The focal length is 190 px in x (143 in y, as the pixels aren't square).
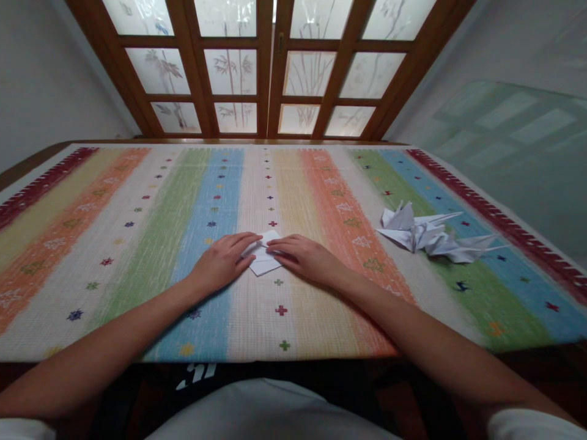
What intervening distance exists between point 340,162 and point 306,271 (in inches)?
21.78

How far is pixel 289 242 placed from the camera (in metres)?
0.353

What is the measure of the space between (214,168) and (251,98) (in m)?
1.679

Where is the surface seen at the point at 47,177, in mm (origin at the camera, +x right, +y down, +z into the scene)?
(-752, -174, 455)

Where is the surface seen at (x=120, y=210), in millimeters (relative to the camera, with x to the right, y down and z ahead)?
(-440, -33, 412)

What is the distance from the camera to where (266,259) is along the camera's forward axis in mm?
384

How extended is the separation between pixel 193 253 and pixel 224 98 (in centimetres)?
208.3

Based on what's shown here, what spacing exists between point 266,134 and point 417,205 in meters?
2.005

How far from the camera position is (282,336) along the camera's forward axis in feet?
0.980

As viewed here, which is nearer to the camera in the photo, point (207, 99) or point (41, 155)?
point (41, 155)

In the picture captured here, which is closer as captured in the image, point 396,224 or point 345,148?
point 396,224

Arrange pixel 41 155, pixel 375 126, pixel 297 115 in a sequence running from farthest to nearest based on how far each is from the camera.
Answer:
1. pixel 375 126
2. pixel 297 115
3. pixel 41 155

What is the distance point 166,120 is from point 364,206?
7.451 ft

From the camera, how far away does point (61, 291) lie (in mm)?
273

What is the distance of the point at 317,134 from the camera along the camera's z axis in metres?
2.148

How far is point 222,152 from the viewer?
0.673m

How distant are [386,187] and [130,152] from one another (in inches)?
34.79

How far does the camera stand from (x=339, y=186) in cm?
61.0

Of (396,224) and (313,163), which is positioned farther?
(313,163)

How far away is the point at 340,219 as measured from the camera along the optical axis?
50.4cm

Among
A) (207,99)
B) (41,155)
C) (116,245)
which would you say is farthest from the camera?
(207,99)

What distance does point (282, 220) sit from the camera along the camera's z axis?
1.543 feet

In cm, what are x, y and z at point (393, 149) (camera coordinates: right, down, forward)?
(38.6, -37.4, 84.9)
